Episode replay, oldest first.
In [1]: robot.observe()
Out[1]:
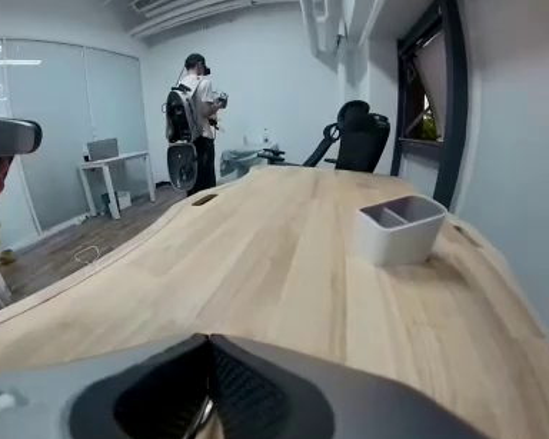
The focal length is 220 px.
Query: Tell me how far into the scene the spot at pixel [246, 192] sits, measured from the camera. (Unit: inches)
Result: 26.7
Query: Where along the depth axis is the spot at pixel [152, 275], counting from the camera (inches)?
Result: 10.4
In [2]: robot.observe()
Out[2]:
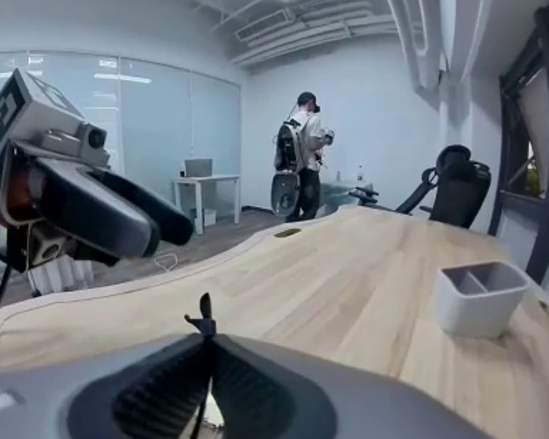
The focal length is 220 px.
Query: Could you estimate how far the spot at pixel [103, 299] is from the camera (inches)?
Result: 9.8
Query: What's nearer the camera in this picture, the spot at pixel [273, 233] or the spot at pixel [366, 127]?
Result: spot at pixel [273, 233]
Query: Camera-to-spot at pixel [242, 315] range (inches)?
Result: 11.0
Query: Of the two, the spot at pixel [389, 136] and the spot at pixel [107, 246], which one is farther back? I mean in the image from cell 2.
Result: spot at pixel [389, 136]
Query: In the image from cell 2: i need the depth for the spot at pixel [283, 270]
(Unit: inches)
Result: 16.5
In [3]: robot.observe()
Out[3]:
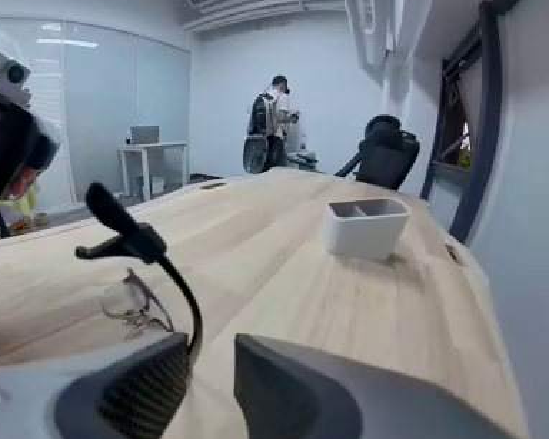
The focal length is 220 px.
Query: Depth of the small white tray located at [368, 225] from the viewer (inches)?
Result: 13.4
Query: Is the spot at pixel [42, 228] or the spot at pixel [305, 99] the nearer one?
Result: spot at pixel [42, 228]
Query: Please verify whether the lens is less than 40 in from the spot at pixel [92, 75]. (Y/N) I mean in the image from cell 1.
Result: N.
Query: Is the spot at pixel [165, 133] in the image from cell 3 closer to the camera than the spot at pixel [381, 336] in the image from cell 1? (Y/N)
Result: N.
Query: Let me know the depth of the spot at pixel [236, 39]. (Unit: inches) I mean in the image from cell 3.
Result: 118.4
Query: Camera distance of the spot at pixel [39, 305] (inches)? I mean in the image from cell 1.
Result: 6.3
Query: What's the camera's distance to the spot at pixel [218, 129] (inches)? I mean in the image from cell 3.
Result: 139.9
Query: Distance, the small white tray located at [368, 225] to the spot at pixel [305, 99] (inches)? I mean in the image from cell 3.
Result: 127.7
